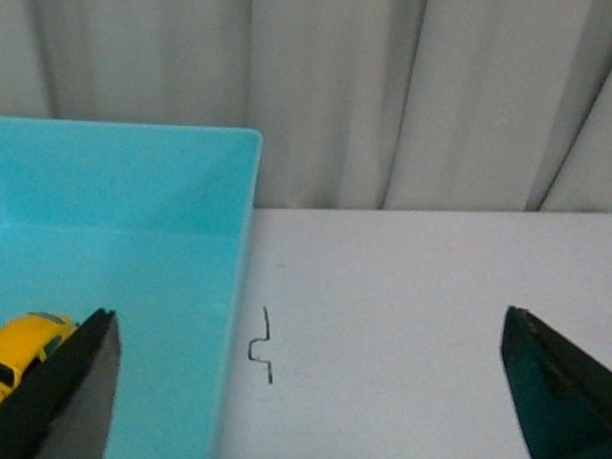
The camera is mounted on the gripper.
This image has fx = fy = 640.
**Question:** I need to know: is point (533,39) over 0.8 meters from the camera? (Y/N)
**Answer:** N

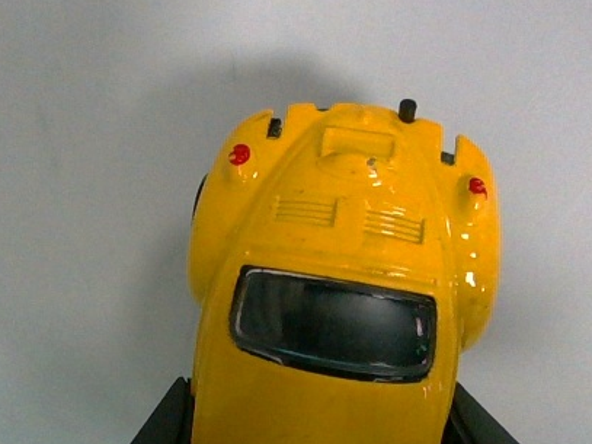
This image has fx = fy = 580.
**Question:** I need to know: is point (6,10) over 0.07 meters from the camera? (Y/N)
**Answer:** Y

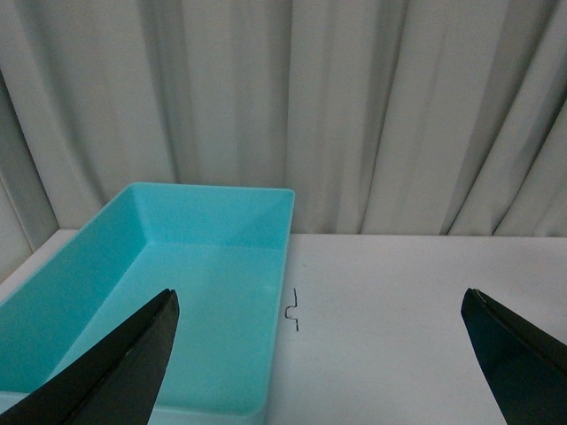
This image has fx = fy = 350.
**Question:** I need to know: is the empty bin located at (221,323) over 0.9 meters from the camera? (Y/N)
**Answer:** N

